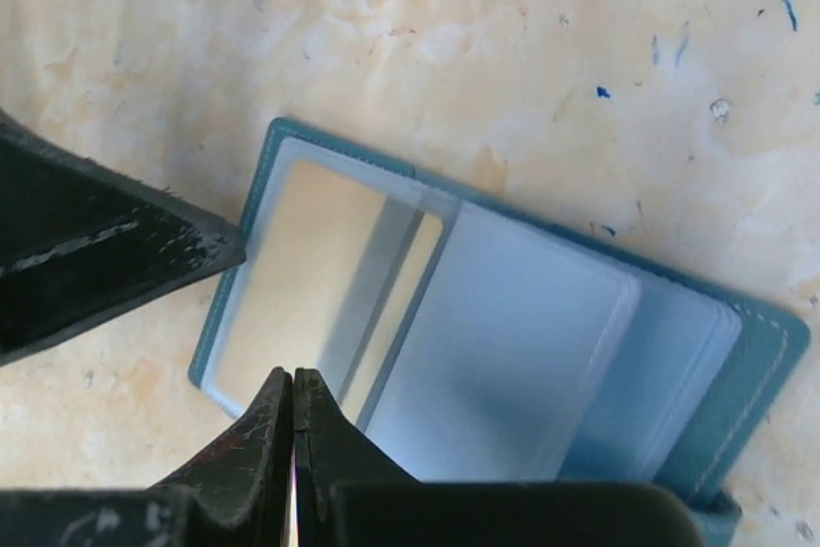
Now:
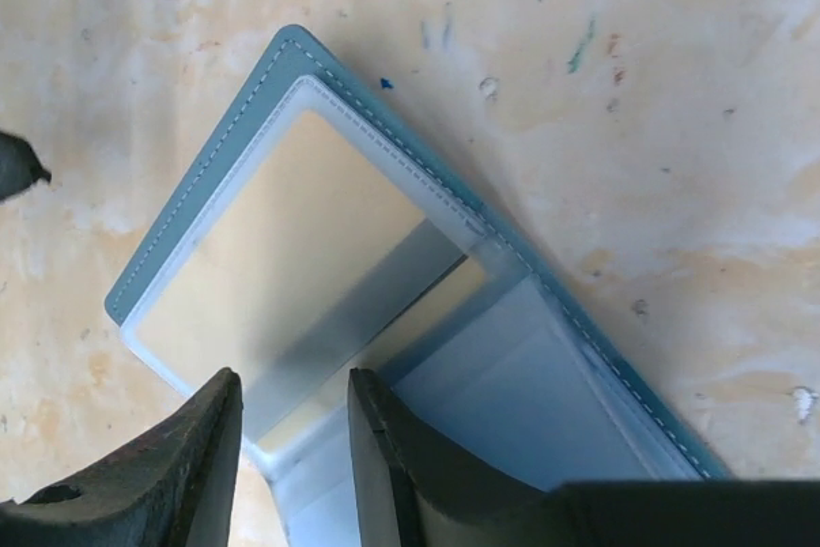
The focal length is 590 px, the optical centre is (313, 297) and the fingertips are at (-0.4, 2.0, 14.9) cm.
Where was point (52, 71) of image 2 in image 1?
[211, 36]
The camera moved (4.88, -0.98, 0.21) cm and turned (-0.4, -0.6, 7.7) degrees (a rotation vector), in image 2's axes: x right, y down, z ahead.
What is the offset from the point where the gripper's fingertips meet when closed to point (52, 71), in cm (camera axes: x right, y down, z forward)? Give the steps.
Same point in image 1: (211, 36)
Lens distortion: small
Without the rotation = (211, 36) rotated by (0.4, 0.6, -7.7) degrees = (183, 47)
Parallax in x = 183 - 52 = 131 px
Pixels from centre = 183 - 313 = -130 px
Depth = (focal length × move right - pixels from centre × move ahead) / parallax = (590 × 4.88 - (-130) × 0.21) / 131 = (2879.2 - (-27.3)) / 131 = 2906.5 / 131 = 22.2 cm
Right of the camera = (x - centre x) × depth / focal length = (52 - 313) × 22.2 / 590 = -9.8 cm
Down from the camera = (y - centre y) × depth / focal length = (71 - 297) × 22.2 / 590 = -8.5 cm
Offset = (right, down, depth) - fingertips = (-9.8, -8.5, 22.2) - (-0.4, 2.0, 14.9) = (-9.4, -10.5, 7.3) cm
Is that point where the fingertips would close? no
